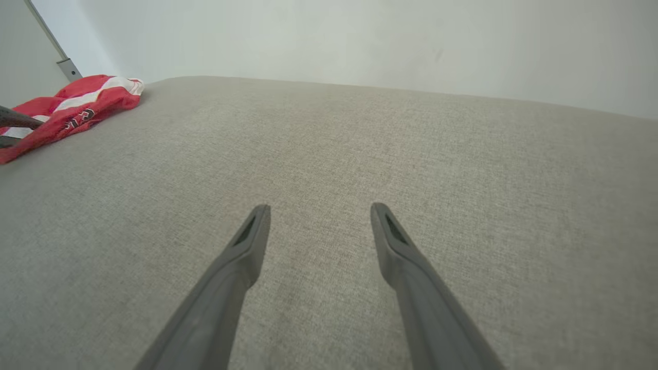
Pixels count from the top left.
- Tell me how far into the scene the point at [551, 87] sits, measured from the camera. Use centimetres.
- 38.9 centimetres
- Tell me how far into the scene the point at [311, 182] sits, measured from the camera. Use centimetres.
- 18.4 centimetres
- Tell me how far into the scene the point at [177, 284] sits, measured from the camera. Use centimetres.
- 14.2 centimetres
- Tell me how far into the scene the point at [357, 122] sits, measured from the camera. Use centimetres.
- 24.3 centimetres
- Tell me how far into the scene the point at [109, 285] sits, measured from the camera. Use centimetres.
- 14.7 centimetres
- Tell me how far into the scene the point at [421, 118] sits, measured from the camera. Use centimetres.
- 23.9 centimetres
